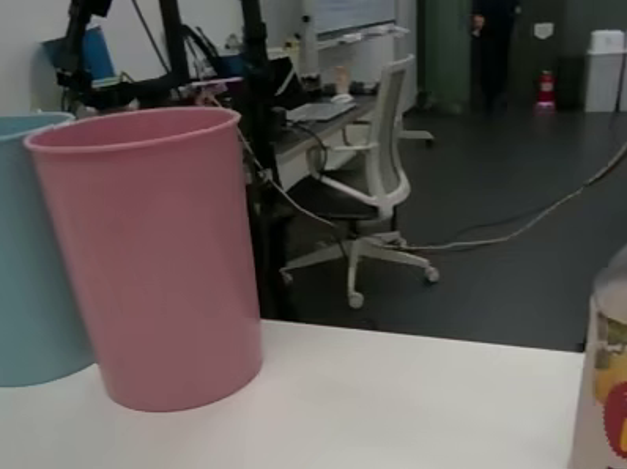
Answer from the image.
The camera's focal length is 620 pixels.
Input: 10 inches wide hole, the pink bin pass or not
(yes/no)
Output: Yes
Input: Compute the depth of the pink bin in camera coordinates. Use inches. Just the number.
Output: 17.7
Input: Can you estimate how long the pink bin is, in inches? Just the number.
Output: 10.5
